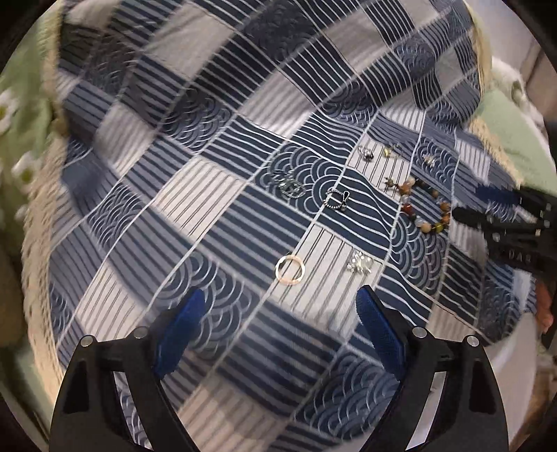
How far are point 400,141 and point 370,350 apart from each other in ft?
0.847

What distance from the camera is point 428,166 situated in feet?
0.734

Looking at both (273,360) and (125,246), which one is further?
(125,246)

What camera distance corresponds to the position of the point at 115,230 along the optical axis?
6.87 inches

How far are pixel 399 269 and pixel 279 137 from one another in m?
0.187

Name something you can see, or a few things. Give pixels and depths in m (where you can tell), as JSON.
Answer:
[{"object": "thin gold ring", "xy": [289, 270]}, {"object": "beaded bracelet", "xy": [422, 205]}, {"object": "silver charm", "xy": [360, 263], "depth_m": 0.170}]

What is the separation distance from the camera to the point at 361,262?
0.558 ft

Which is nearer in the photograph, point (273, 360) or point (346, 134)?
point (273, 360)

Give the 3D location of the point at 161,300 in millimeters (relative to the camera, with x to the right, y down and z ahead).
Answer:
(-94, 57, 150)

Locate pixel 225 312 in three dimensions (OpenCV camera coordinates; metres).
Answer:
(-0.039, 0.062, 0.150)

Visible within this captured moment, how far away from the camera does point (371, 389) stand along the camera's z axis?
124 millimetres

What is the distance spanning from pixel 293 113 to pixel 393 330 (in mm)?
252

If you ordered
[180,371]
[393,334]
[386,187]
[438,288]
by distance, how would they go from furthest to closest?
1. [386,187]
2. [438,288]
3. [180,371]
4. [393,334]

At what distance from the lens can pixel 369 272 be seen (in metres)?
0.166

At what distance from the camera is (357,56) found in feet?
0.634

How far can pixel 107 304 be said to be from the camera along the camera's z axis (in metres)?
0.142

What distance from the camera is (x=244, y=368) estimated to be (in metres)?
0.133

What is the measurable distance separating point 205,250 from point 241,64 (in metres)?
0.203
